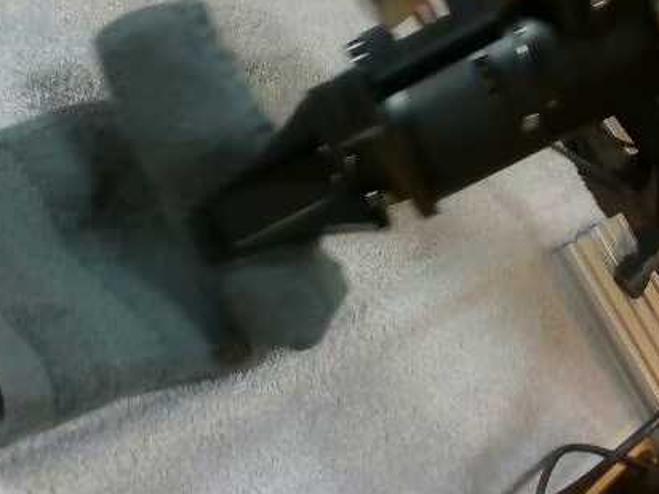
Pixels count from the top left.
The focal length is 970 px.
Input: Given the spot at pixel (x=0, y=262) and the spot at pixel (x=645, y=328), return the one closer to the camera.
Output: the spot at pixel (x=0, y=262)
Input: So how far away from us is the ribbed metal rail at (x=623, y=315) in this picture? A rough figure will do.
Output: 0.63 m
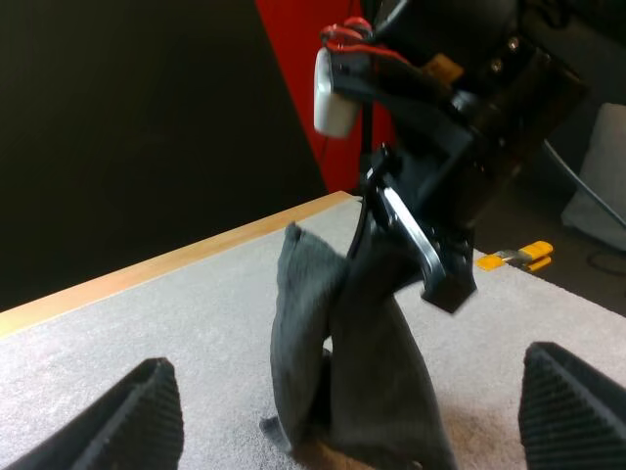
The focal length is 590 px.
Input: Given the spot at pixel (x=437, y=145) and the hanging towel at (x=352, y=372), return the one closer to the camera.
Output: the spot at pixel (x=437, y=145)
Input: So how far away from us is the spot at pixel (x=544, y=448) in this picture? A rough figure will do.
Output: 0.09 m
